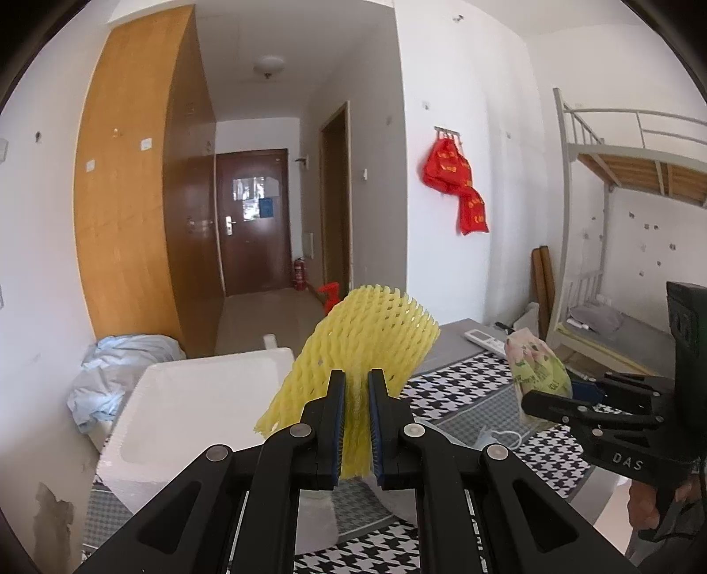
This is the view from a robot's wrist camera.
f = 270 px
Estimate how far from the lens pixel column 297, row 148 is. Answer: 3.35 m.
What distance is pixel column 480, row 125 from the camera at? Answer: 1.41 m.
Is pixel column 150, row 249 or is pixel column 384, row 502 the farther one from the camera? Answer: Pixel column 150, row 249.
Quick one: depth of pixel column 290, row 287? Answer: 3.94 m.
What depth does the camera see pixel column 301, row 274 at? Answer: 3.79 m.
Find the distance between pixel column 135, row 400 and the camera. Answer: 0.19 m.
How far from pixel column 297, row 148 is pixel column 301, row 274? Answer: 1.86 m.
